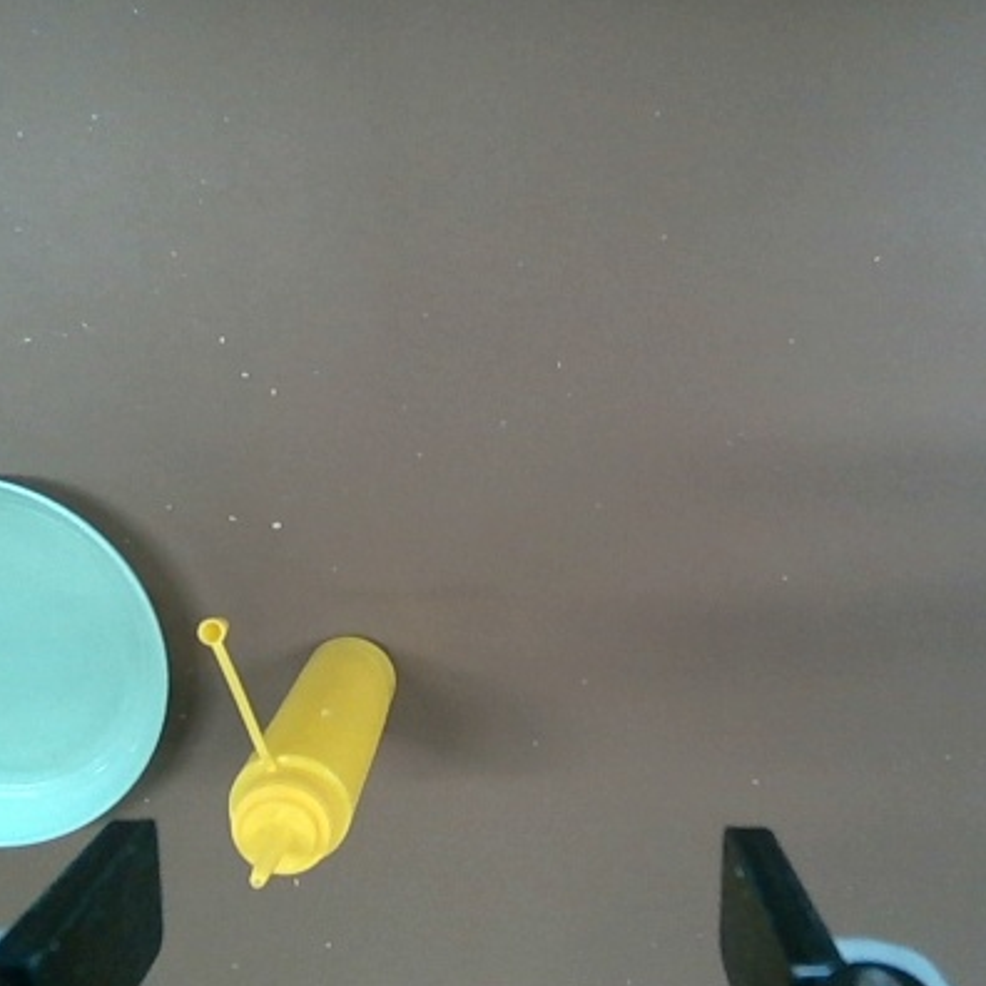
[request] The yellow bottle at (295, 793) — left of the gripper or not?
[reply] Yes
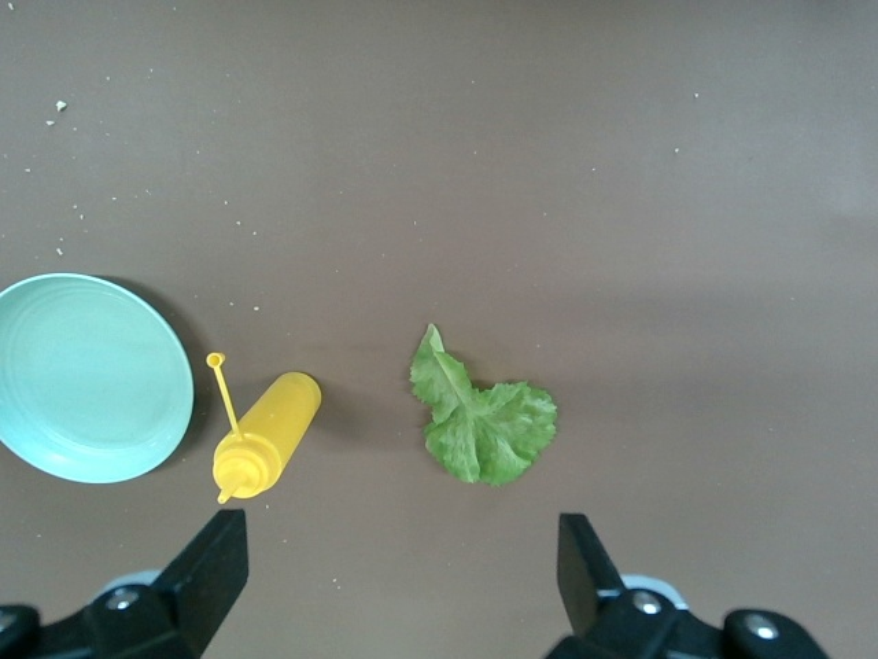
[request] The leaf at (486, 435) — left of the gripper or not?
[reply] No
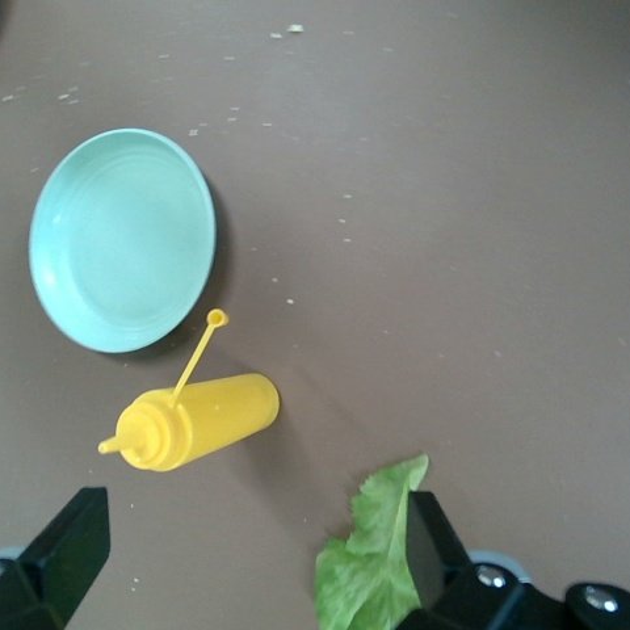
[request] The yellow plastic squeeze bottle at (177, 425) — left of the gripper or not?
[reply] Yes
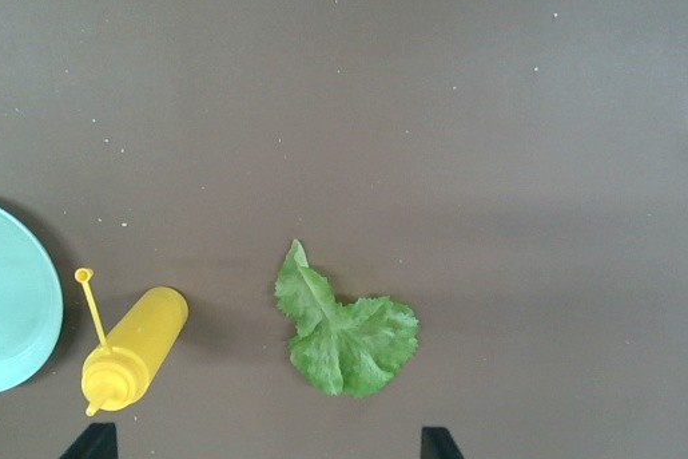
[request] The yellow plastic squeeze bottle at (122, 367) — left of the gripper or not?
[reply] Yes
